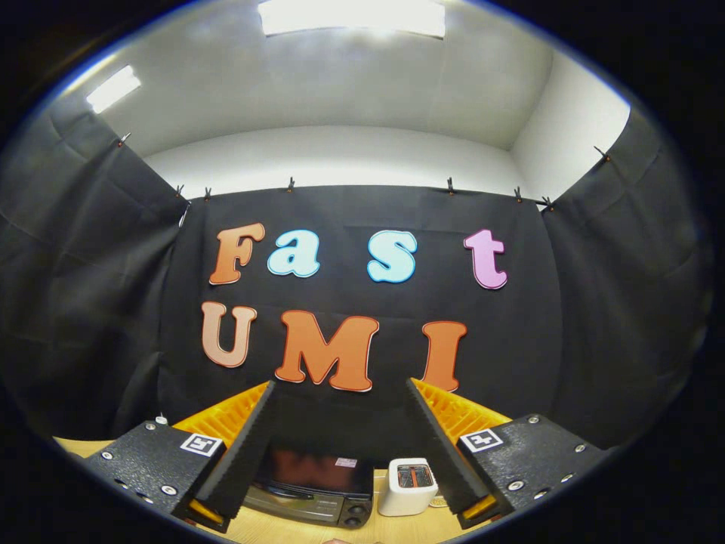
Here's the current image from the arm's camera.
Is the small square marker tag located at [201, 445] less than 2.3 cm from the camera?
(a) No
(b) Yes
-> (a)
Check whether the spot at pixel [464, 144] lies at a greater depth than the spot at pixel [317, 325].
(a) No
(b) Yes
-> (b)
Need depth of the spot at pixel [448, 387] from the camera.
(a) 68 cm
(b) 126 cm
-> (a)
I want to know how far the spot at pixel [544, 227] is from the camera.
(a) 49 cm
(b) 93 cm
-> (b)
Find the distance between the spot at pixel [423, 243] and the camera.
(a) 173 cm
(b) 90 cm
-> (b)
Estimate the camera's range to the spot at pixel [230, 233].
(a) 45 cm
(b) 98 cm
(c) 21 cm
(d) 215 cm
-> (b)
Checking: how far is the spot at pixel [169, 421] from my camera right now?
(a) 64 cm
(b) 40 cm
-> (a)
